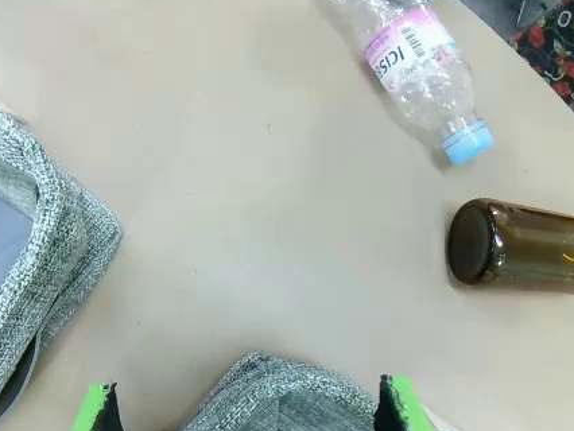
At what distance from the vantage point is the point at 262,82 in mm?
298

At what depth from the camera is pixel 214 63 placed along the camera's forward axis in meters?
0.294

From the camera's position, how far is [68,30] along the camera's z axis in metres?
0.277

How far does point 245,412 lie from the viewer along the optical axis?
16.8 centimetres

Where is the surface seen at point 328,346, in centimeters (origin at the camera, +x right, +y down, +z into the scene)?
(2.4, 7.4, 26.9)

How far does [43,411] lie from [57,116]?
0.171 m

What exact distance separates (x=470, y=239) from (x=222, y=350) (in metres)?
0.159

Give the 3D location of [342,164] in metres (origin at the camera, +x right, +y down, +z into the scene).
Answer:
(0.035, -0.031, 0.298)

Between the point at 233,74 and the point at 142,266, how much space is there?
13.1cm

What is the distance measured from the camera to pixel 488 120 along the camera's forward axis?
33.7cm

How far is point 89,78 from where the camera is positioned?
10.73 inches

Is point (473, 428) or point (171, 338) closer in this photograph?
point (171, 338)

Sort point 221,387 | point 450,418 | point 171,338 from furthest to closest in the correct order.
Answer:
point 450,418, point 171,338, point 221,387

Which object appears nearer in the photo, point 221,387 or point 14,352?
point 14,352

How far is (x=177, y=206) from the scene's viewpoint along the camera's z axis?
0.267 meters

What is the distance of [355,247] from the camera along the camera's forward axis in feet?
0.942

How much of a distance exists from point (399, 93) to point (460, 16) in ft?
0.412

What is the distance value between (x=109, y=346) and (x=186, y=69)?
0.563ft

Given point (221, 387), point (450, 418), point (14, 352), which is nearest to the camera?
point (14, 352)

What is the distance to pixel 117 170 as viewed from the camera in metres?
0.264

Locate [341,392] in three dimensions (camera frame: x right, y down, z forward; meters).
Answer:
(0.022, 0.068, 0.178)

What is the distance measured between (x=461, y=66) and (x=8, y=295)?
27.3 centimetres

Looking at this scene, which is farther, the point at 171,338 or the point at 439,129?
the point at 439,129
